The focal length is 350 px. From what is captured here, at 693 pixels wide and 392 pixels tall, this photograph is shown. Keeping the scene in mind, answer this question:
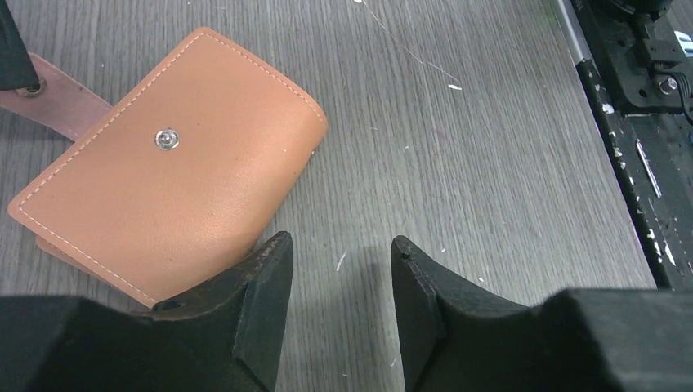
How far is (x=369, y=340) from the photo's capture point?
15.3cm

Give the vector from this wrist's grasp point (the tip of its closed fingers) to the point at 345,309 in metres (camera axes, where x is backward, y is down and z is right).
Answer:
(-0.005, 0.031, 0.002)

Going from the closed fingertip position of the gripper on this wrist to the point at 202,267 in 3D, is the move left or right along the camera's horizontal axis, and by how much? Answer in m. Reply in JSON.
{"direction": "left", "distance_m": 0.051}

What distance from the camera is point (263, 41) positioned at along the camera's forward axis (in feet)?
0.624

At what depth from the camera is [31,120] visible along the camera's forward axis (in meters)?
0.151

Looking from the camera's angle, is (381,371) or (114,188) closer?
(114,188)

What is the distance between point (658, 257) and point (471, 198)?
0.119 m

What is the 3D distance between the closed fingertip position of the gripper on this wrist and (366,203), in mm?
31

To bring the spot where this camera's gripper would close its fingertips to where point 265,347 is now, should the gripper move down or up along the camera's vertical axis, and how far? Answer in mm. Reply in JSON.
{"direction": "down", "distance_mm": 24}

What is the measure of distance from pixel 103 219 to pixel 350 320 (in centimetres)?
10.4

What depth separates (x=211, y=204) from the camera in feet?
0.443

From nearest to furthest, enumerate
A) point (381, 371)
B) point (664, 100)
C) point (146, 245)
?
point (146, 245), point (381, 371), point (664, 100)

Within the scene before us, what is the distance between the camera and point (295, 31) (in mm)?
197

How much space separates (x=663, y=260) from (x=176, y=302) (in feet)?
0.829

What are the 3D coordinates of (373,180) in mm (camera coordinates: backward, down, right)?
(-178, -9, 14)

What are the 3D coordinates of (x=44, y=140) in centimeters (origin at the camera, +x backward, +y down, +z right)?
(-15.0, -2.5, -13.0)

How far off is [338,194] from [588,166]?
15.7 centimetres

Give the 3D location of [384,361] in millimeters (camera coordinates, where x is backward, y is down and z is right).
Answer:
(-151, 70, 17)

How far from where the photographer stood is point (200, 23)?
0.608ft

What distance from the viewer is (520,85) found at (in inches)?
8.70

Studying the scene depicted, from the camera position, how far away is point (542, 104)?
0.220 meters

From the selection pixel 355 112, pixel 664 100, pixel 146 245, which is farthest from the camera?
pixel 664 100

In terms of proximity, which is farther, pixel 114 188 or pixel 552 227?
pixel 552 227

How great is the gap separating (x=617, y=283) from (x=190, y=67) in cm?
23.9

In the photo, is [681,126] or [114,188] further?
[681,126]

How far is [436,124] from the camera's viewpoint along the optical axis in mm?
197

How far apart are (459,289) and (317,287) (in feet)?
0.273
